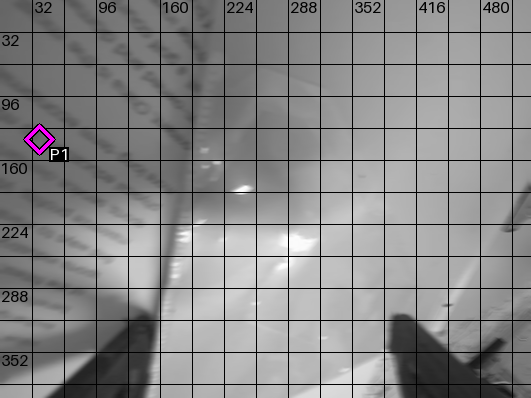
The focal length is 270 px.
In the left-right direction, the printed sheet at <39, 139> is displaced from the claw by 5.1 centimeters left.
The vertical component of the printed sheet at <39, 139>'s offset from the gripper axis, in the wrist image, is 6.8 centimeters up.
